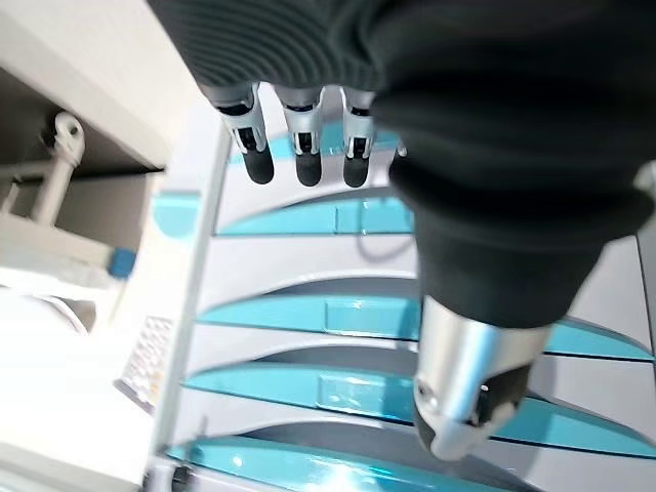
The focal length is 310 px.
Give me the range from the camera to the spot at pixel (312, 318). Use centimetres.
About 31.6 cm.
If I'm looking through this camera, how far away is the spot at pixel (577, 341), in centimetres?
Depth: 24.3 cm.
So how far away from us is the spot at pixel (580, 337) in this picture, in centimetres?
Roughly 24.3 cm from the viewpoint.
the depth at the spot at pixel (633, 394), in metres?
The depth is 0.224 m.
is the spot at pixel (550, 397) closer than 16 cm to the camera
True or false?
False
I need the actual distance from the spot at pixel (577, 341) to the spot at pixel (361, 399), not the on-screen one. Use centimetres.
Straight line: 17.6 cm.
